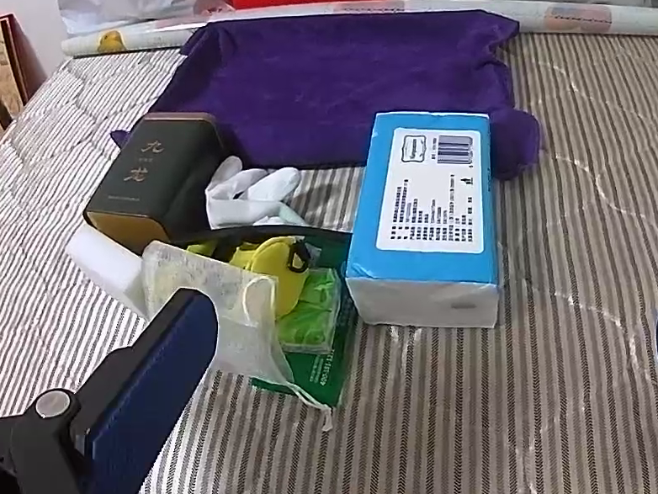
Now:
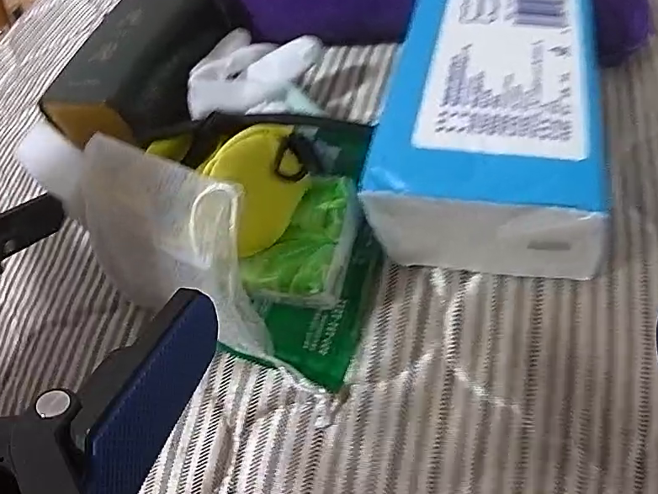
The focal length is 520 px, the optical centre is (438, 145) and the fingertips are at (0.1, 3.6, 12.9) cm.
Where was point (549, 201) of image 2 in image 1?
[462, 279]
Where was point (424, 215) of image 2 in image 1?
[385, 291]
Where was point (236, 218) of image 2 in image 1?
[273, 298]
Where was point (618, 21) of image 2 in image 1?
[514, 147]
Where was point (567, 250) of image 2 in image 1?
[476, 309]
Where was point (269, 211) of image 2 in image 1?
[287, 292]
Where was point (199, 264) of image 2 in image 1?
[250, 327]
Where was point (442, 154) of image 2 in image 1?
[395, 253]
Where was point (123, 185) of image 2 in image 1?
[183, 278]
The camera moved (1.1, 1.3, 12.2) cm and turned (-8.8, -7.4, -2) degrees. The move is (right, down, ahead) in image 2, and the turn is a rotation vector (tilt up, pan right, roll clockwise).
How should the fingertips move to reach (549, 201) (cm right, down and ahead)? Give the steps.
In image 1: (462, 279)
Lens distortion: too large to triangulate
Depth by eye ≈ 17.2 cm
Right of the camera = (x - centre x) × depth / focal length = (549 - 438) × 17.2 / 520 = 3.7 cm
Down from the camera = (y - centre y) × depth / focal length = (201 - 145) × 17.2 / 520 = 1.9 cm
From the fingertips = (right, down, depth) - fingertips = (3.7, 1.9, 17.2) - (0.1, 3.6, 12.9) = (3.6, -1.7, 4.3) cm
Between the fingers? no
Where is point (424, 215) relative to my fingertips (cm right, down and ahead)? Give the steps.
In image 1: (385, 291)
Lens distortion: too large to triangulate
Depth by eye ≈ 18.7 cm
Right of the camera = (x - centre x) × depth / focal length = (424 - 438) × 18.7 / 520 = -0.5 cm
Down from the camera = (y - centre y) × depth / focal length = (215 - 145) × 18.7 / 520 = 2.5 cm
From the fingertips = (right, down, depth) - fingertips = (-0.5, 2.5, 18.7) - (0.1, 3.6, 12.9) = (-0.6, -1.1, 5.8) cm
Between the fingers? no
